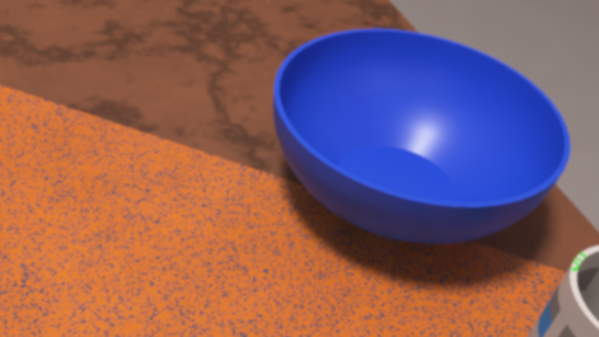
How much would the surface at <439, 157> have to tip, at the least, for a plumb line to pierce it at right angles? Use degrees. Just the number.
33
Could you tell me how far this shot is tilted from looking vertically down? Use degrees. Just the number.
49
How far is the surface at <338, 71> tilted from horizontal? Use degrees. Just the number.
68
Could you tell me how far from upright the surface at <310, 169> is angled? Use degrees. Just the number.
7
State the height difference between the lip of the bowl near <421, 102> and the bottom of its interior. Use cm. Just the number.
6
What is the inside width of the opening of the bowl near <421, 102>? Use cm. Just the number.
16
